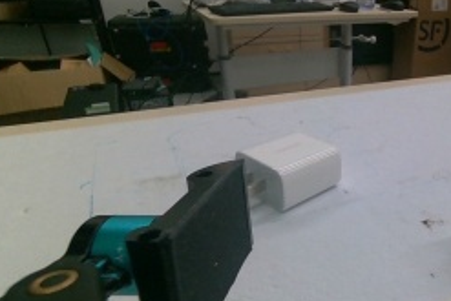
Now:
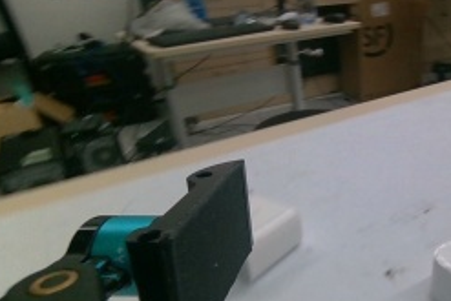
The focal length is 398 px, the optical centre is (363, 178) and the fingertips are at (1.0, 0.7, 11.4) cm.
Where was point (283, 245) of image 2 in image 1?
[320, 183]
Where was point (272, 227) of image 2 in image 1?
[314, 159]
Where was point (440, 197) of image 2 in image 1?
out of view
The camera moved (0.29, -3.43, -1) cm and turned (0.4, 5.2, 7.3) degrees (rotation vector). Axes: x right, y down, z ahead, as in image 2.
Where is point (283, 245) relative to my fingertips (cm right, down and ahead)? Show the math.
In image 1: (320, 183)
Lens distortion: small
Corrected for the turn = (320, 183) rotated by (-0.4, -5.2, -7.3) degrees = (284, 194)
Shift in y = 194 − 245 = -51 px
Pixels from centre = 194 − 178 = 16 px
Depth = (focal length × move down − pixels from centre × move ahead) ÷ shift = (398 × (-3.43) − 16 × (-1)) ÷ (-51) = (-1365.14 − (-16)) ÷ (-51) = -1349.14 ÷ (-51) = 26.5 cm
Right of the camera = (x − centre x) × depth ÷ focal length = (283 − 363) × 26.5 ÷ 398 = -5.3 cm
Down from the camera = (y − centre y) × depth ÷ focal length = (245 − 178) × 26.5 ÷ 398 = 4.5 cm
Offset = (right, down, depth) − fingertips = (-5.3, 4.5, 26.5) − (1.0, 0.7, 11.4) = (-6.3, 3.8, 15.1) cm
Between the fingers? no
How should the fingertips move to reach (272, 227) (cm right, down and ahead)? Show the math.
In image 1: (314, 159)
Lens distortion: small
Corrected for the turn = (314, 159) rotated by (-0.4, -5.2, -7.3) degrees = (275, 170)
Shift in y = 170 − 227 = -57 px
Pixels from centre = 170 − 178 = -8 px
Depth = (focal length × move down − pixels from centre × move ahead) ÷ shift = (398 × (-3.43) − (-8) × (-1)) ÷ (-57) = (-1365.14 − 8) ÷ (-57) = -1373.14 ÷ (-57) = 24.1 cm
Right of the camera = (x − centre x) × depth ÷ focal length = (272 − 363) × 24.1 ÷ 398 = -5.5 cm
Down from the camera = (y − centre y) × depth ÷ focal length = (227 − 178) × 24.1 ÷ 398 = 3.0 cm
Offset = (right, down, depth) − fingertips = (-5.5, 3.0, 24.1) − (1.0, 0.7, 11.4) = (-6.5, 2.3, 12.7) cm
Between the fingers? no
